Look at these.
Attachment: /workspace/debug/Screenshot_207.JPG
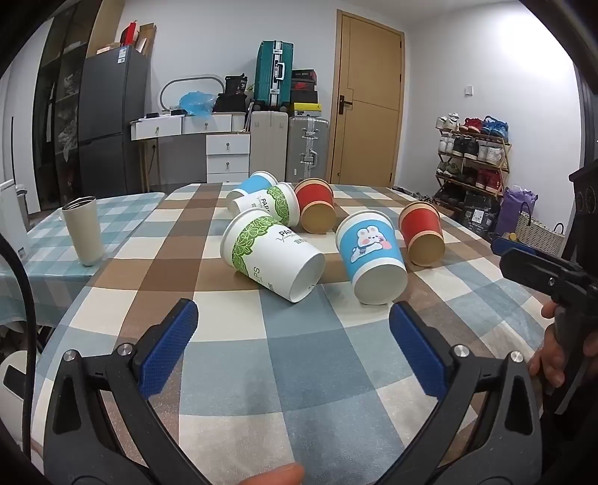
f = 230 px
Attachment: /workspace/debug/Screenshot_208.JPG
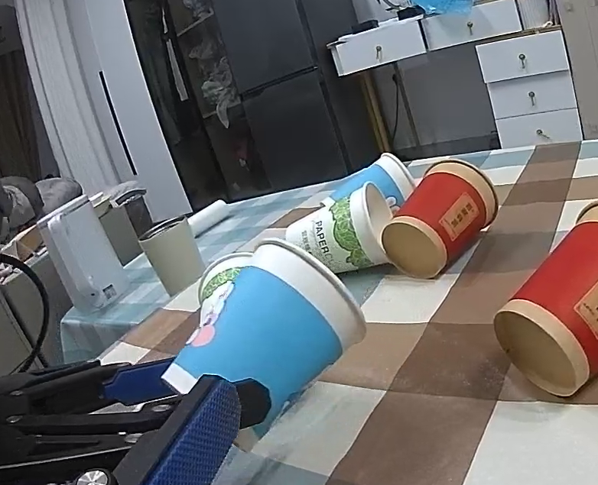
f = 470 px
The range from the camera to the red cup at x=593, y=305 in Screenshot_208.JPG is 18.2 cm.
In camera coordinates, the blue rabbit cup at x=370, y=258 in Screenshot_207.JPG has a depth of 21.7 cm.
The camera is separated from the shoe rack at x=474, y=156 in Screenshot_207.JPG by 152.0 cm.
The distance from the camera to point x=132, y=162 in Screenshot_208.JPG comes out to 397.2 cm.
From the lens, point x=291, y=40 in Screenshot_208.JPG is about 233.7 cm away.
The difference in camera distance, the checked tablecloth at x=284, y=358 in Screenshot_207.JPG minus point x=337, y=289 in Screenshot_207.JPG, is -8.7 cm.
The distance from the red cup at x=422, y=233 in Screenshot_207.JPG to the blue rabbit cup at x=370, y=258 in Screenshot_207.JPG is 13.4 cm.
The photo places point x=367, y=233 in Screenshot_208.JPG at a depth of 40.1 cm.
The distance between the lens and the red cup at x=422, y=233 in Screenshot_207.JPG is 29.2 cm.
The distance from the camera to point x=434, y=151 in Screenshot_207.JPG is 233.0 cm.
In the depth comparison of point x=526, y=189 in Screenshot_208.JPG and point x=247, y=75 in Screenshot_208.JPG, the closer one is point x=526, y=189 in Screenshot_208.JPG.
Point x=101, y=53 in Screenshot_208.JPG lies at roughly 362.6 cm from the camera.
